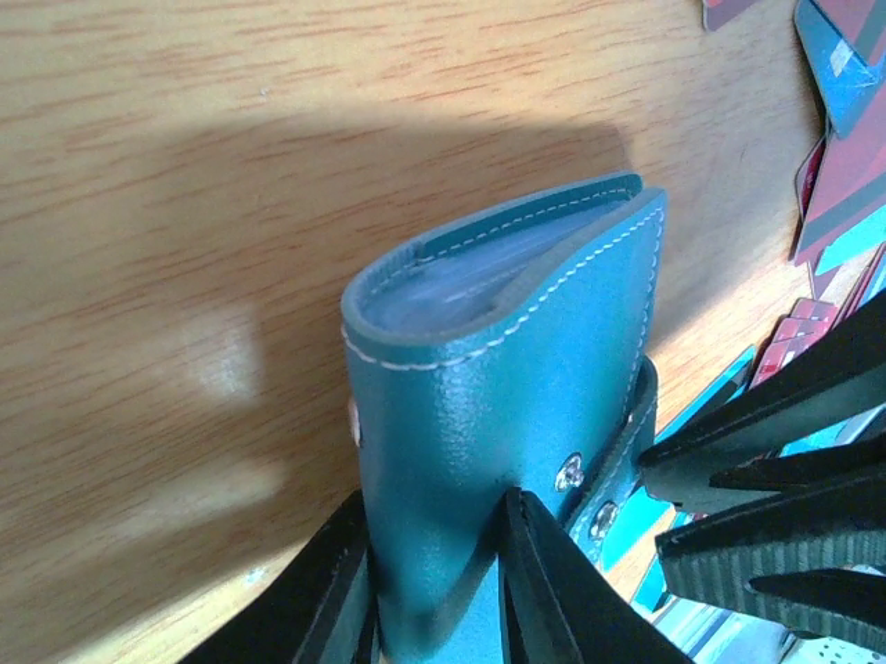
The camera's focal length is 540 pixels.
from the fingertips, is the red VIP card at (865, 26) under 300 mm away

Yes

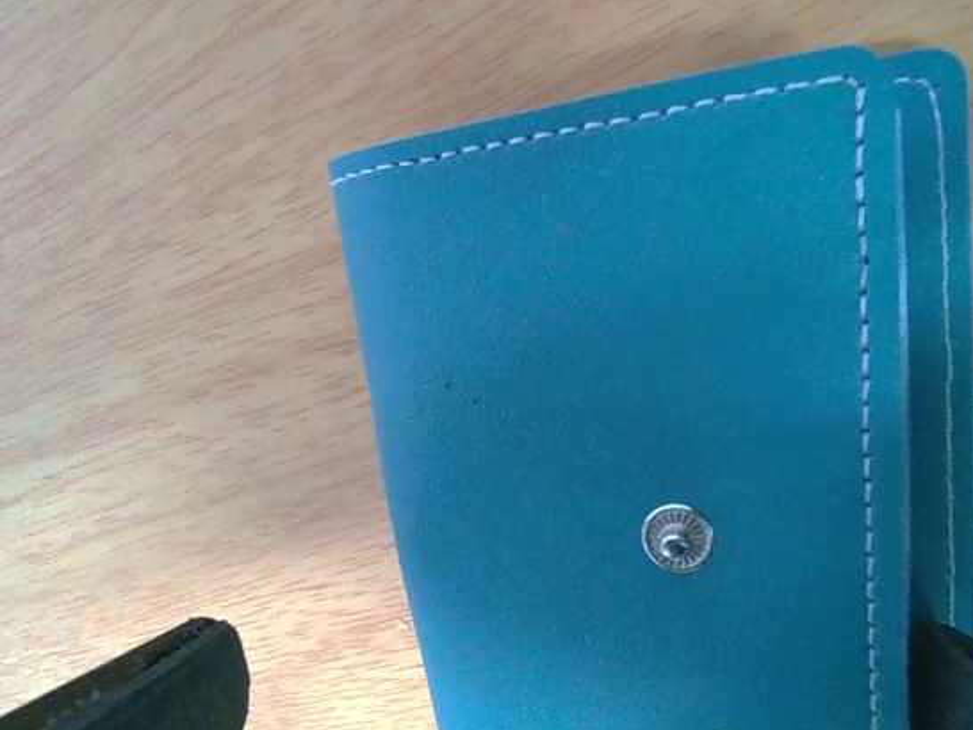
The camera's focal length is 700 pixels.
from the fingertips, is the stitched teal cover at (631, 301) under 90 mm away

Yes

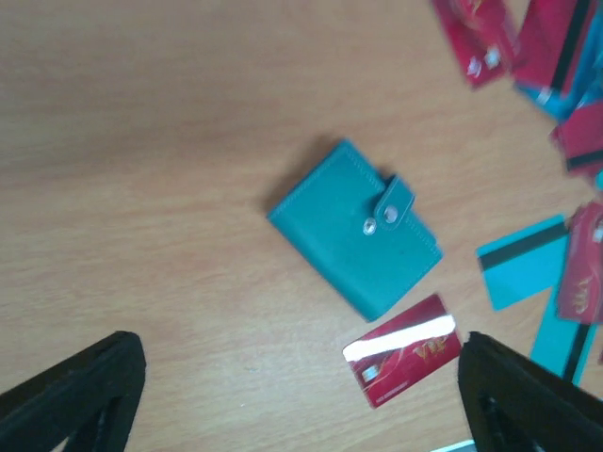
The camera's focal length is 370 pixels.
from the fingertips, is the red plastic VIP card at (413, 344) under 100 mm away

No

